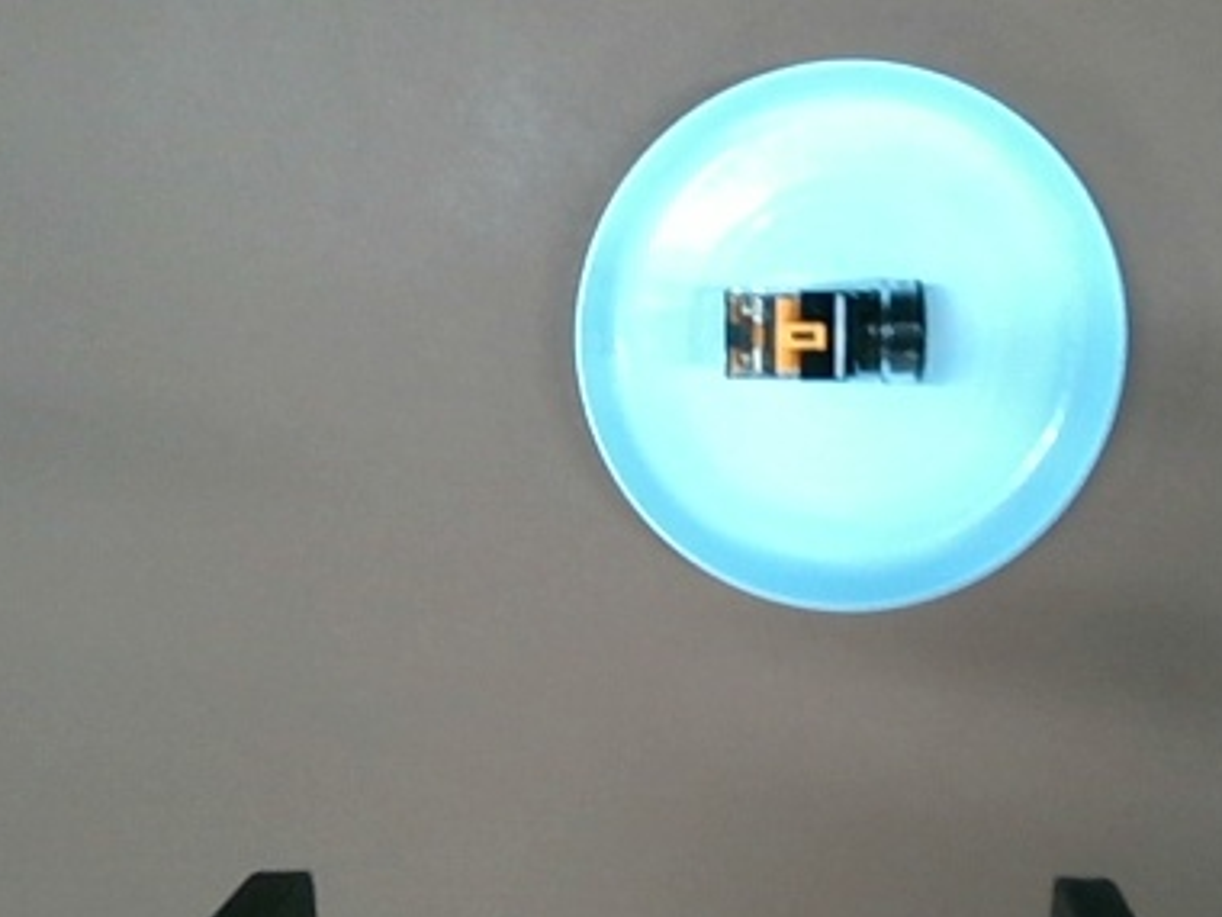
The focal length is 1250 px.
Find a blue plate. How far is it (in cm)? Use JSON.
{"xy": [857, 493], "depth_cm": 44.4}
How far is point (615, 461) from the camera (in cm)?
43.4
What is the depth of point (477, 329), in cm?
45.0
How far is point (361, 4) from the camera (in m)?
0.43
